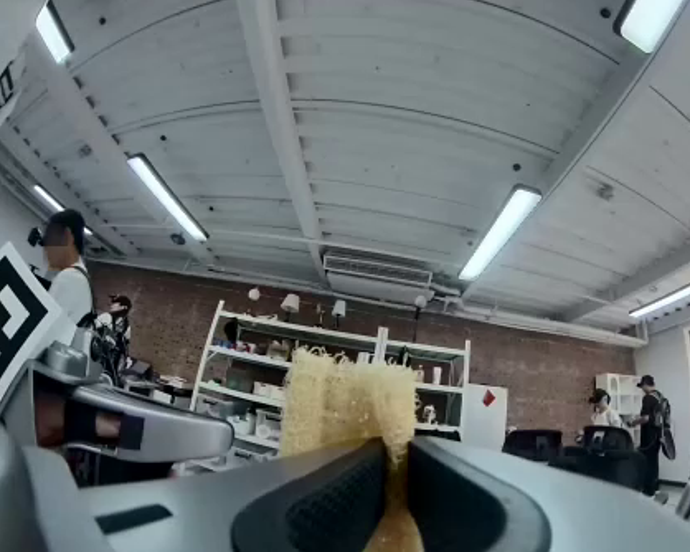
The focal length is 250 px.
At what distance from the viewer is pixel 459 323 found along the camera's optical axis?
315.6 centimetres

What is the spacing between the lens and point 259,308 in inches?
140.33

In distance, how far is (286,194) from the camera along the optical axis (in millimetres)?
2432

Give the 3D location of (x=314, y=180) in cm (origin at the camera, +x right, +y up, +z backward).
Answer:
(-27.9, 82.7, -219.2)

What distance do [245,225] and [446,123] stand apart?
2493mm

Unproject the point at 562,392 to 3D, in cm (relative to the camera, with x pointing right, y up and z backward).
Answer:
(307.6, -161.0, -245.9)

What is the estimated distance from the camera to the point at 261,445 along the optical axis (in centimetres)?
221.9

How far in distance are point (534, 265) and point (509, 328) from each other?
3.836 feet

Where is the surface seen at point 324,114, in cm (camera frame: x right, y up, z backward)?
(-17.2, 108.8, -161.0)

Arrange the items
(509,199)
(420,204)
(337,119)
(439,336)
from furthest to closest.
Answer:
(439,336) > (420,204) > (337,119) > (509,199)

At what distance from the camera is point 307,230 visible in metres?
2.573

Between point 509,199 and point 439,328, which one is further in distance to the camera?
point 439,328

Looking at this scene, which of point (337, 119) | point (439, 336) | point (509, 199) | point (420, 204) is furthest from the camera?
point (439, 336)

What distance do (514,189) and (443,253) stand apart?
1388 mm

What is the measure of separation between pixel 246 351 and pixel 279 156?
6.741 ft

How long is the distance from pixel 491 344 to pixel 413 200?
229.3 centimetres

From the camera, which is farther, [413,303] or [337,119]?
[413,303]

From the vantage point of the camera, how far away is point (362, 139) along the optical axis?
171.7 cm

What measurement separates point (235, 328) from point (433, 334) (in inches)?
97.21

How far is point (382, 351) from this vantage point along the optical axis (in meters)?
2.494

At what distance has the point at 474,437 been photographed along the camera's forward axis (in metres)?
1.987

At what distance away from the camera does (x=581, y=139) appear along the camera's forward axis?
978 mm

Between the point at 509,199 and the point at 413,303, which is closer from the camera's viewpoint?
the point at 509,199
